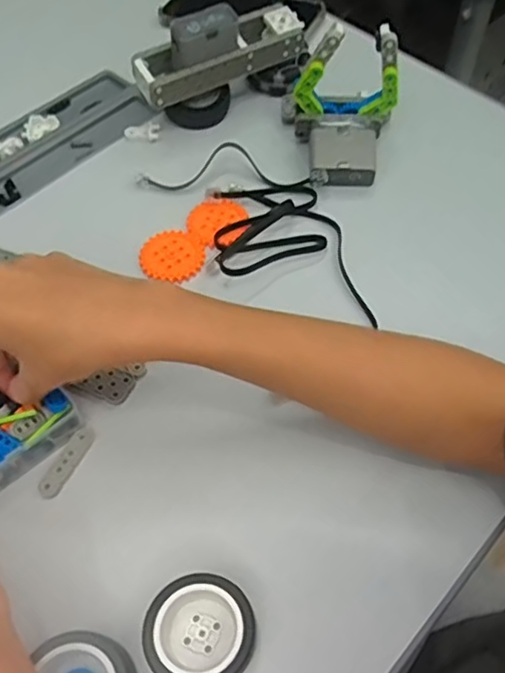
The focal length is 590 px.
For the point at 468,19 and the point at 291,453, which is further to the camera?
the point at 468,19

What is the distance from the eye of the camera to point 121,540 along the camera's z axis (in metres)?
0.362

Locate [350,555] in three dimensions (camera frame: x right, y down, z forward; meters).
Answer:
(0.060, 0.133, 0.347)

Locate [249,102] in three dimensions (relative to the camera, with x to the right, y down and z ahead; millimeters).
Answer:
(-1, -220, 590)

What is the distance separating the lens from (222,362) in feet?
1.078

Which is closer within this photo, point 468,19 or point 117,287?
point 117,287

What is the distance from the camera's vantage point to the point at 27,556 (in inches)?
14.02

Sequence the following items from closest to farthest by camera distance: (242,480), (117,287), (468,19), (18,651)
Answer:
1. (18,651)
2. (117,287)
3. (242,480)
4. (468,19)

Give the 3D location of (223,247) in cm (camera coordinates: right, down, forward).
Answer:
(-2.2, -6.8, 48.1)

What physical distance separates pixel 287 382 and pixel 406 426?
7.4 cm

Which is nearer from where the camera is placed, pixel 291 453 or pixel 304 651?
pixel 304 651

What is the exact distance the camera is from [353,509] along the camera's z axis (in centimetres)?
36.2

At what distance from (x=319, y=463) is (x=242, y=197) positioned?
9.69 inches

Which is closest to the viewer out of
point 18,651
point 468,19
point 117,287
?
point 18,651

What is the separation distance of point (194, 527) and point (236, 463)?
0.049 metres

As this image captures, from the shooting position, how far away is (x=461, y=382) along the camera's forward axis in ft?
1.065

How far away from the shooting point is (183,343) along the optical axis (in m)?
0.323

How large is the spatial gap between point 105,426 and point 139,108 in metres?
0.334

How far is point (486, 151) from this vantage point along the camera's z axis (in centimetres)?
62.2

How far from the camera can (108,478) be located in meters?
0.385

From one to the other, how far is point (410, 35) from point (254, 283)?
1522 mm

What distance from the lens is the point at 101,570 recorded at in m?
0.350

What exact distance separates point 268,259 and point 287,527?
214 millimetres
